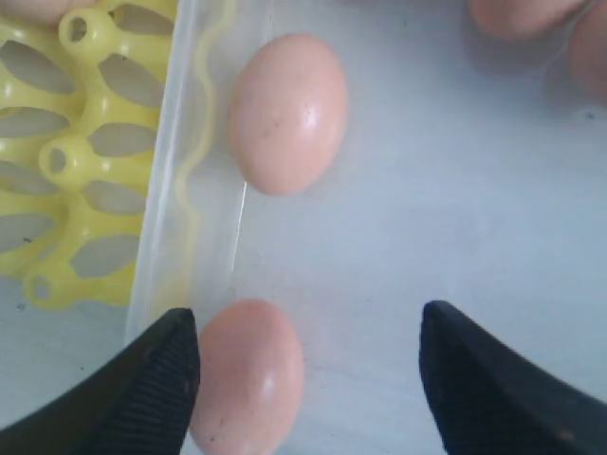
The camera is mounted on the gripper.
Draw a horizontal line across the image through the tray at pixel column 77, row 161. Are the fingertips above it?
No.
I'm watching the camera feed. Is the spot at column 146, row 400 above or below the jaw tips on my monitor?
In the 2D image, the spot at column 146, row 400 is below the jaw tips.
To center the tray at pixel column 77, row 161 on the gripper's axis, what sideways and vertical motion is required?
Go 8.2 centimeters left and 3.0 centimeters up.
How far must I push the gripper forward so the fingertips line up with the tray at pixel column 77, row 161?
Something like 6.6 centimeters.
